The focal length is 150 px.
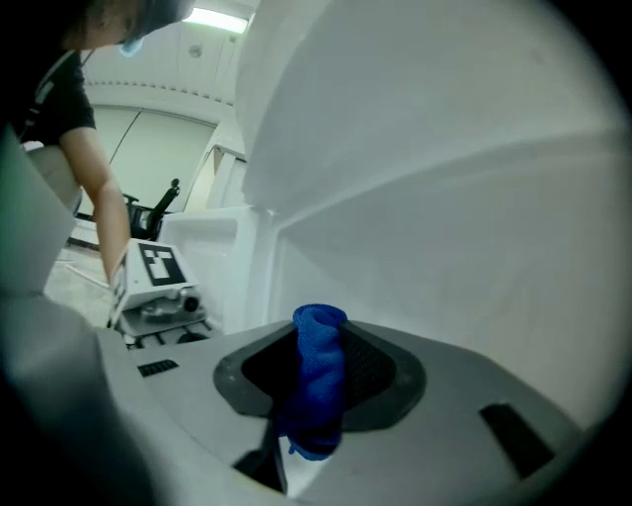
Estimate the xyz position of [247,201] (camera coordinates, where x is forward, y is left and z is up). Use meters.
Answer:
(0.155, 0.079, 0.055)

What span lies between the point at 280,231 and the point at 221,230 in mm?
118

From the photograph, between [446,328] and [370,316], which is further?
[370,316]

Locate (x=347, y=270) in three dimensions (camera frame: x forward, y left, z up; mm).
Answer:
(199, -41, -27)

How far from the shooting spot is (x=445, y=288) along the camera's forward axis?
0.139 m

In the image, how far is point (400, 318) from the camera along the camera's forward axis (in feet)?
0.597

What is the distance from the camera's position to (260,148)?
7.7 centimetres

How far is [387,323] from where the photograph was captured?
0.198 meters

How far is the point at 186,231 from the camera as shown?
24.5 cm

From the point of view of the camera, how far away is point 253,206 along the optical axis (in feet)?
0.550

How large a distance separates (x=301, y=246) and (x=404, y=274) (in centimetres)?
14.5

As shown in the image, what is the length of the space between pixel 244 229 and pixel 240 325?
0.371 ft

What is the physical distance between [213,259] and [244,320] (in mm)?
133

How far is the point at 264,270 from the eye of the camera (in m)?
0.160

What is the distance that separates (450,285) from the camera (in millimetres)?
134

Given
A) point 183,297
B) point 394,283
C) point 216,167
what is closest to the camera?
point 183,297
